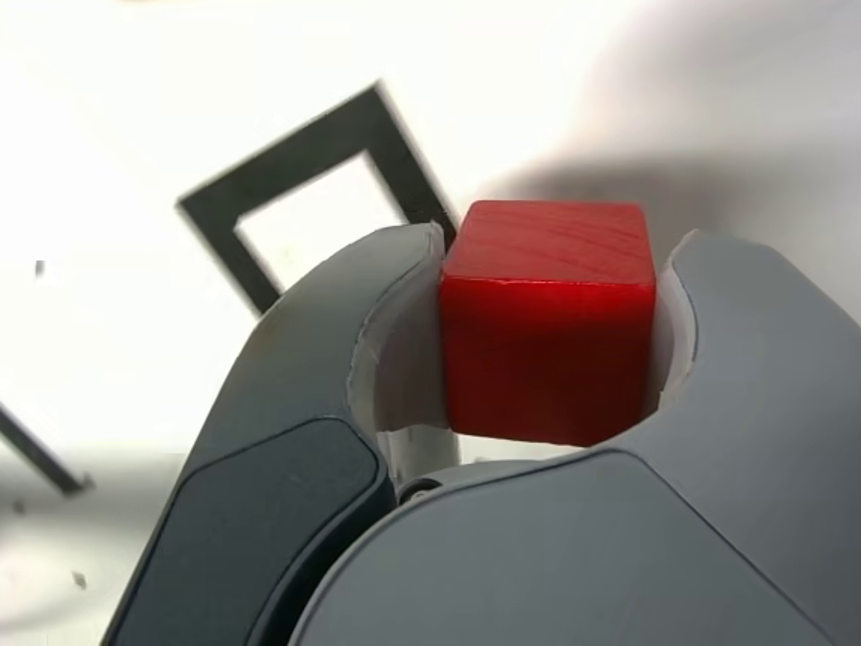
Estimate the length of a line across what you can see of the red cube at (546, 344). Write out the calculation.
Physical size: about 5.3 cm
Edge pixels: (544, 442), (550, 203)
Size in pixels = sqrt((550 - 544)^2 + (442 - 203)^2) = 239 px
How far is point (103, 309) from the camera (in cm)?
26.1
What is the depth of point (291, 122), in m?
0.205
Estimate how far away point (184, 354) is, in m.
0.266
